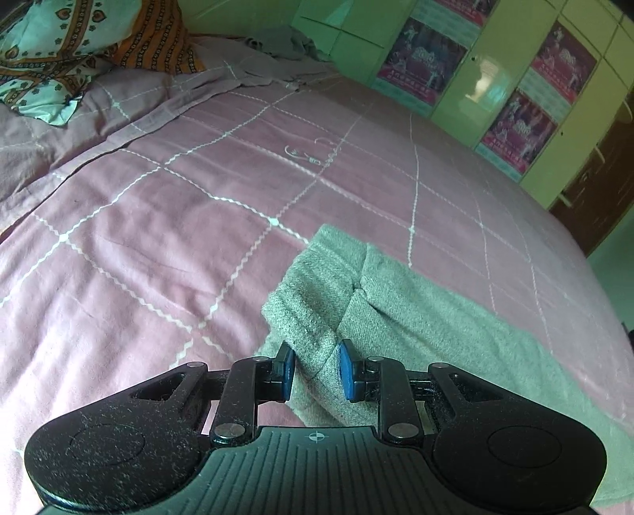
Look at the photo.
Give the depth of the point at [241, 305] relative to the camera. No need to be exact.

Somewhere near 213 millimetres.

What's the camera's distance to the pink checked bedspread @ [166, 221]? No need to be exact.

237 millimetres.

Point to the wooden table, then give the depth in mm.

I don't see a wooden table.

